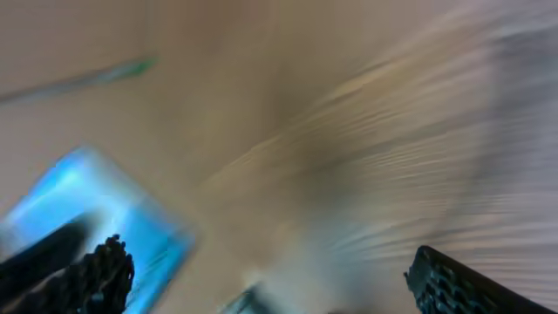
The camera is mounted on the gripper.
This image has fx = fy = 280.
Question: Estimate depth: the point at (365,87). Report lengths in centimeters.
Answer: 28.1 cm

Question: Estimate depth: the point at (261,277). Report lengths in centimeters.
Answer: 86.4 cm

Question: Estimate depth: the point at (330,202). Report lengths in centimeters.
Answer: 41.3 cm

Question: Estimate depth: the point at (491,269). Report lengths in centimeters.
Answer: 25.6 cm

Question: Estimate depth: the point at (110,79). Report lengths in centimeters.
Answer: 90.6 cm

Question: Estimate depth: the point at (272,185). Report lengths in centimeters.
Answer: 53.6 cm

